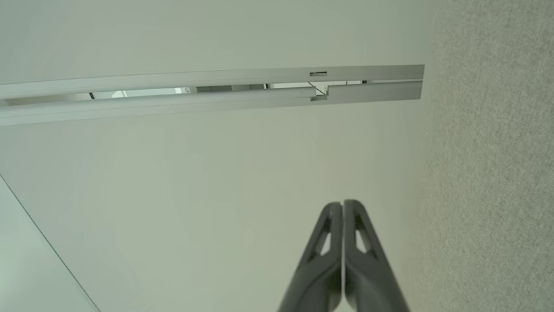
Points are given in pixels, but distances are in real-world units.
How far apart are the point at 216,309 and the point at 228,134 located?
656 mm

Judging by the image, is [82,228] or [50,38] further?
[82,228]

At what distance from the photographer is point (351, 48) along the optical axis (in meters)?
0.669

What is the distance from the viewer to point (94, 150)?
32.94 inches

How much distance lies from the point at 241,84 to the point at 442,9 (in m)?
0.483

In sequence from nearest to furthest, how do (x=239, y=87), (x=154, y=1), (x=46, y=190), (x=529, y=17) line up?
(x=529, y=17) → (x=154, y=1) → (x=239, y=87) → (x=46, y=190)

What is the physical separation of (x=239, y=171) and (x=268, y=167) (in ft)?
0.232

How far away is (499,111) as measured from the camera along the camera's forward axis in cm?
20.4

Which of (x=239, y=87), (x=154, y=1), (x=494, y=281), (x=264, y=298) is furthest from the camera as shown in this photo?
(x=264, y=298)

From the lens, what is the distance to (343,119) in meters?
0.745

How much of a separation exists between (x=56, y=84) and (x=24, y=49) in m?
0.081

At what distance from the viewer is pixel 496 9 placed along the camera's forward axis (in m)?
0.211

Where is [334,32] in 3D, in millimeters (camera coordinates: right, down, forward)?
(113, -240, 658)

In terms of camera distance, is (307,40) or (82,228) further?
(82,228)

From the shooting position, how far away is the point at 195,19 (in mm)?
679

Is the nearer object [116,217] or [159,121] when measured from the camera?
[159,121]

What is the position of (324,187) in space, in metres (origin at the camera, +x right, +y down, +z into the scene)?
(0.123, 0.080, 0.842)

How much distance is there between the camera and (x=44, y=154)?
84.7cm

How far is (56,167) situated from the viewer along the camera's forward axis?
864 millimetres

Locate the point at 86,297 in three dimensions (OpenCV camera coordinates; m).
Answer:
(-0.580, 0.436, 1.079)

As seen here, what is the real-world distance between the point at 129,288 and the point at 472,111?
112.0cm

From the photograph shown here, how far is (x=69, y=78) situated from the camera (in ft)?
2.502

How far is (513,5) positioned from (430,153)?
174 mm
